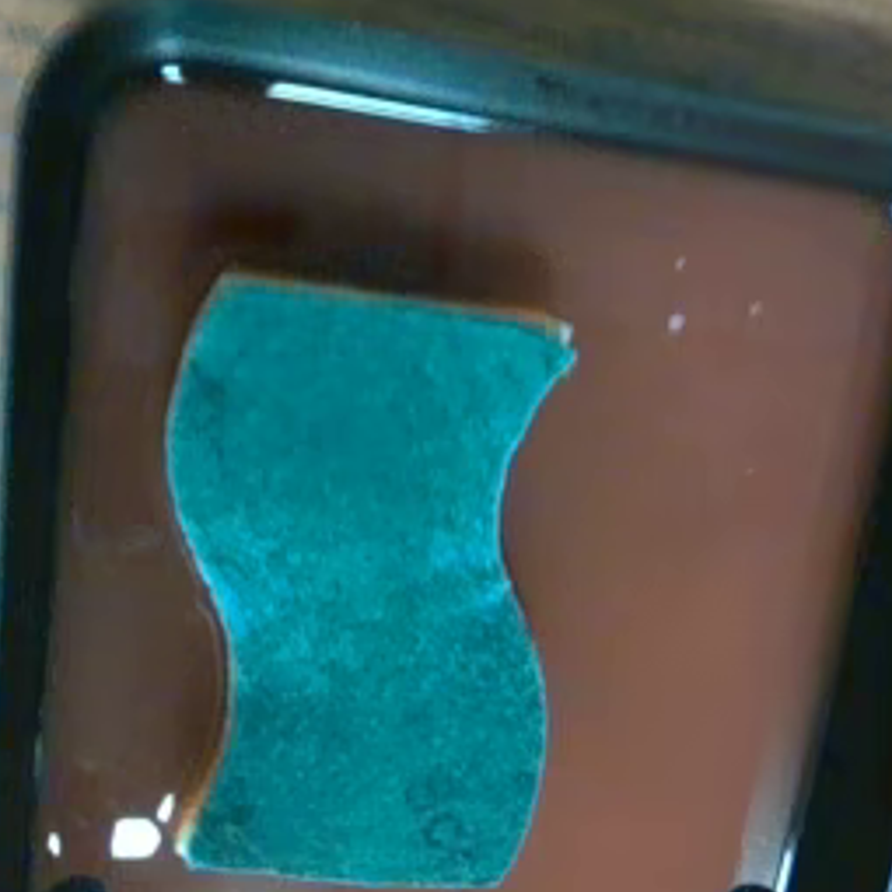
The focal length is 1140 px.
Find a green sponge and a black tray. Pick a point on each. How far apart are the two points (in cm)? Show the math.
Green sponge: pixel (355, 400), depth ≈ 20.8 cm
Black tray: pixel (169, 33), depth ≈ 19.1 cm
Offset in the image plane ≈ 6.7 cm
Depth offset = 20.8 − 19.1 = 1.7 cm
Total distance = √(offset in the image plane² + depth offset²) = √(6.7² + 1.7²) = 6.9 cm
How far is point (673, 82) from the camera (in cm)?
23.6
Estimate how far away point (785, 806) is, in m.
0.272
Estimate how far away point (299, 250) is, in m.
0.223
